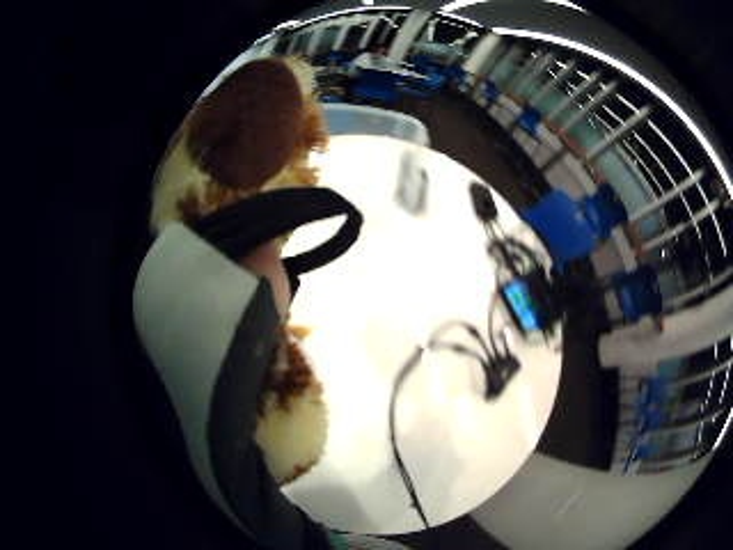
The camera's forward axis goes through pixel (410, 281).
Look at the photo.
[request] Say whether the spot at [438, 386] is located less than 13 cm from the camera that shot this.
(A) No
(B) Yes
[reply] (A) No
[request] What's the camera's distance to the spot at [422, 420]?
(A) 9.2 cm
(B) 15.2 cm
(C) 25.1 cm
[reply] (C) 25.1 cm
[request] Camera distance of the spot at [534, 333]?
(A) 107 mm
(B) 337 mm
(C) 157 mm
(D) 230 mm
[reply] (B) 337 mm
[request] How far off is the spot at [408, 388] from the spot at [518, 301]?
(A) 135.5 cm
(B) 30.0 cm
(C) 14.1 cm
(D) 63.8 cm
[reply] (B) 30.0 cm
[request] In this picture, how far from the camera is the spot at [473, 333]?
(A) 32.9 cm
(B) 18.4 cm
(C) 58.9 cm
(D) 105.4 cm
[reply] (A) 32.9 cm
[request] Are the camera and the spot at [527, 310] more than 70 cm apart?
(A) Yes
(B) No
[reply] (B) No
